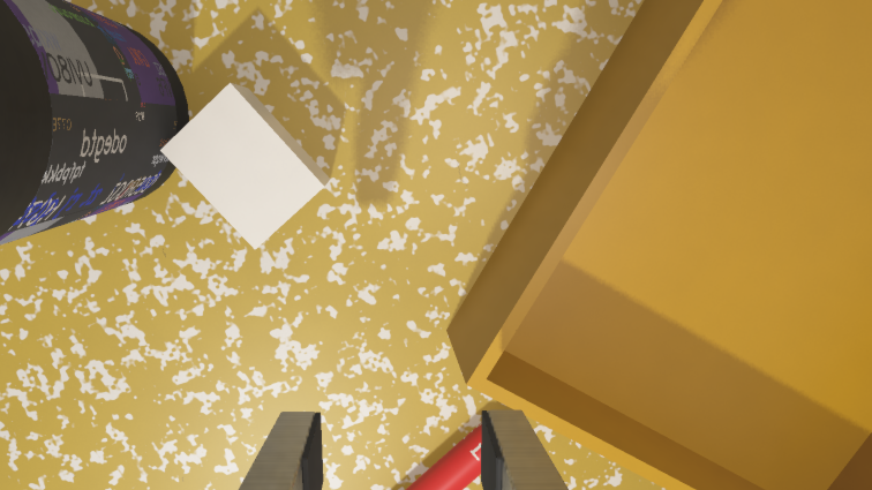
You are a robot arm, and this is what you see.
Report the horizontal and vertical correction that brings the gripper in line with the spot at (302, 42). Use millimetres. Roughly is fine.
34 mm left and 108 mm up, then it's aligned.
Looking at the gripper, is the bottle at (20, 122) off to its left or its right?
Left, that's it.
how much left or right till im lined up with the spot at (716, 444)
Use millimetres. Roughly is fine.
Looks like 123 mm right.
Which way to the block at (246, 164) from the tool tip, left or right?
Left, judging by the image.
